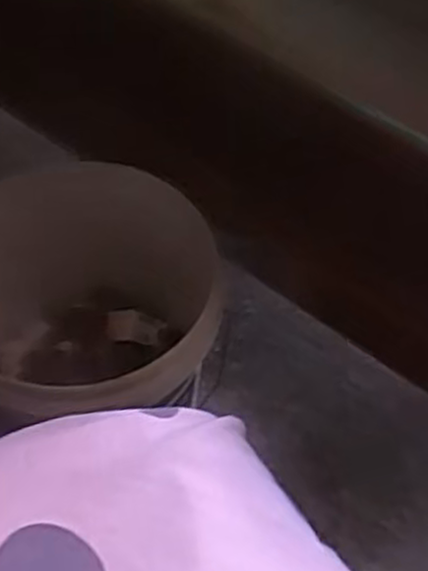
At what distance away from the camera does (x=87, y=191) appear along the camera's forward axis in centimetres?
80.9

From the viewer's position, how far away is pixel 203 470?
44.4cm

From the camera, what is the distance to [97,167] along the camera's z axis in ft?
2.664

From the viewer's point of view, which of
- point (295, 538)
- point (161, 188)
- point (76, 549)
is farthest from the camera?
point (161, 188)

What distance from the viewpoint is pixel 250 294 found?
1.147 m

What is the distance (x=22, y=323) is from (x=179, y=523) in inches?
23.22

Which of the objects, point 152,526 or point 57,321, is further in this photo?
point 57,321

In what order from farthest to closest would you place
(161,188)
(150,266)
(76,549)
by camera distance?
(150,266) > (161,188) > (76,549)

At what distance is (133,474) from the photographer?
0.420 metres

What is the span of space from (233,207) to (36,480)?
19.92 inches

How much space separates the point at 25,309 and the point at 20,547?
0.595 meters

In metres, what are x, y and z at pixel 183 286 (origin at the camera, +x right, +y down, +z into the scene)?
(-0.038, 0.001, 0.937)

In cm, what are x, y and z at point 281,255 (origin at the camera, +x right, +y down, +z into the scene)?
(7.9, -3.5, 86.1)

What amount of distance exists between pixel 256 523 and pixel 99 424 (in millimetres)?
105

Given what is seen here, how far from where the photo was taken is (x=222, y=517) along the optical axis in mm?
422

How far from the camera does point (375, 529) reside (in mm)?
963

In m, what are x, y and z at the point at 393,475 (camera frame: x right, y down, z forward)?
(0.231, 0.243, 0.978)

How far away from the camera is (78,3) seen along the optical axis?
1.071 m

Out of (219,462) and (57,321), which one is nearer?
(219,462)

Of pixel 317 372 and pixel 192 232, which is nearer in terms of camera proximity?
pixel 192 232

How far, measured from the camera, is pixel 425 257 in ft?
2.323

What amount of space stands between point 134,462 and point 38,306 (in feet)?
1.783

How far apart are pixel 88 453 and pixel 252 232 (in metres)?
0.481
